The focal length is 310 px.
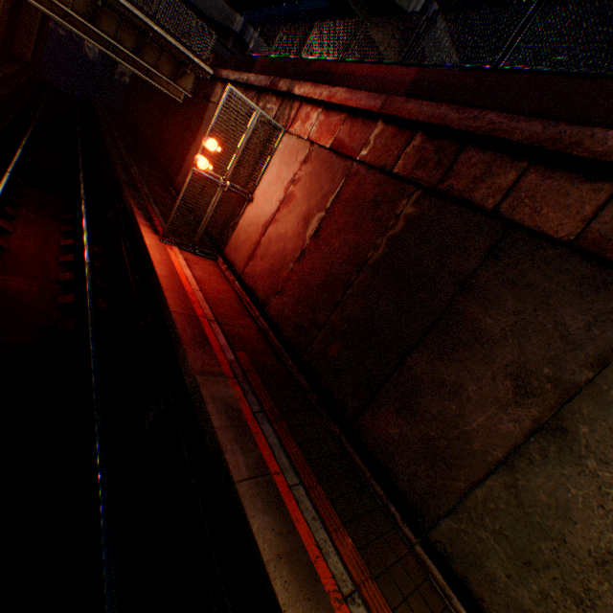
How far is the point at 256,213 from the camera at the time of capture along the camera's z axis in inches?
401

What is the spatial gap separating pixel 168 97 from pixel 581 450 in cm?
2764

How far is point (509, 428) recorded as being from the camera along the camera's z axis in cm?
430

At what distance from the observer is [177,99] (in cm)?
1788

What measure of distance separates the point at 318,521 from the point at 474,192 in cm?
571

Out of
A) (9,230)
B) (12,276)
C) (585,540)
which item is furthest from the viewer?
(9,230)

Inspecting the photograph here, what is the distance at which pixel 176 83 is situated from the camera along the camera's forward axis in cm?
1648

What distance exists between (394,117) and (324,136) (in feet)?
7.66

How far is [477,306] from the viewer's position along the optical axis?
4.91 m

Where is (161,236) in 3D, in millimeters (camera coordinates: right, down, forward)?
(-4794, -2326, 10125)

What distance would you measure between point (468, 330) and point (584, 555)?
292cm

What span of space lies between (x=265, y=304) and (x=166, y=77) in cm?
1534

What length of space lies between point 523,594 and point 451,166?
6473 mm

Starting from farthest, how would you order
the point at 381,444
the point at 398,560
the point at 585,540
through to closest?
the point at 381,444, the point at 398,560, the point at 585,540

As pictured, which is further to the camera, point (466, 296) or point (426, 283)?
point (426, 283)

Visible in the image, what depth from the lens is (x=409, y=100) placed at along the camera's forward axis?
6430 mm

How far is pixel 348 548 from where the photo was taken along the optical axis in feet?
13.5

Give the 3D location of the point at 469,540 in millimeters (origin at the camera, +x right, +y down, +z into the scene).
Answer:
(2321, 3328, 4355)

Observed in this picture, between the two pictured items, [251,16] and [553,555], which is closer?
[553,555]

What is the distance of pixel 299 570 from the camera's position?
11.7ft

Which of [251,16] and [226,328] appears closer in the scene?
[226,328]

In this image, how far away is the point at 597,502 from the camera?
3588 mm

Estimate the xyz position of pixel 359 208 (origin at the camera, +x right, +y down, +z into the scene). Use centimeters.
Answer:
(123, -227, 707)
